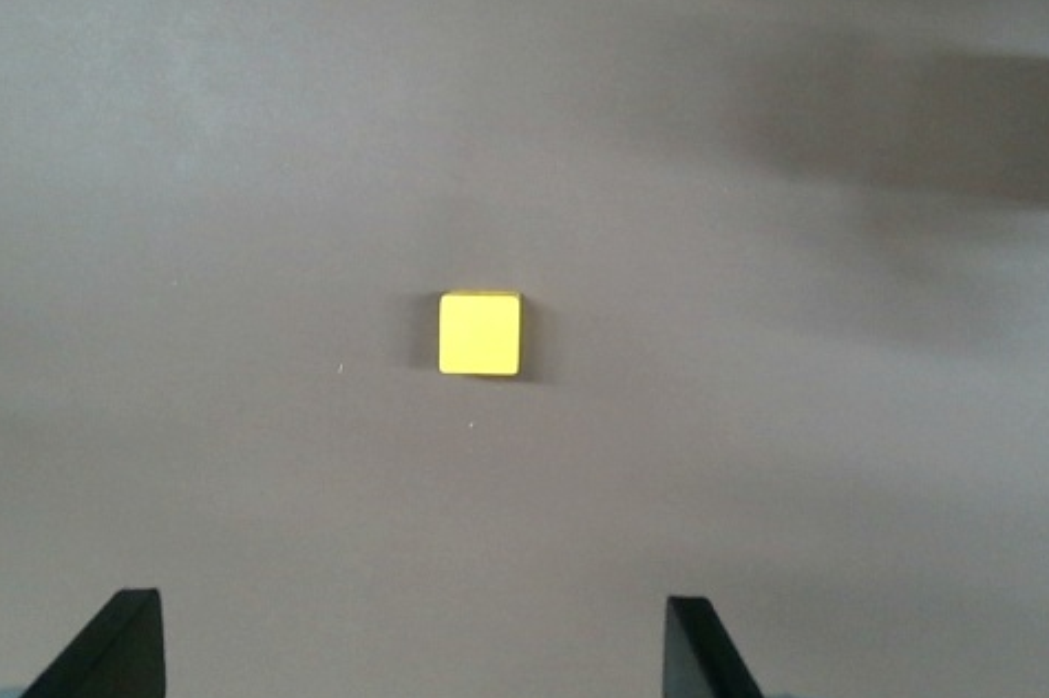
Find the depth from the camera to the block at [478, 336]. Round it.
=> The block at [478, 336] sits about 53 cm away.
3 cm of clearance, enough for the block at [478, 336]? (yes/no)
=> no
